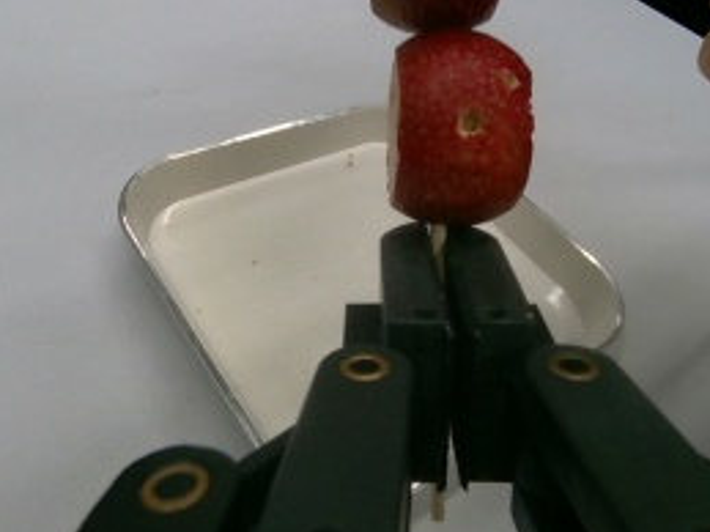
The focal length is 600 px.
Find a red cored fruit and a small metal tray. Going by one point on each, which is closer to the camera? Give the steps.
Red cored fruit: pixel (459, 94), depth ≈ 8.9 cm
Small metal tray: pixel (259, 215), depth ≈ 23.8 cm
Depths: 8.9 < 23.8
Answer: red cored fruit
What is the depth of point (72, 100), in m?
0.27
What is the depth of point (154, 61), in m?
0.30
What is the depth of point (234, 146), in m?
0.24
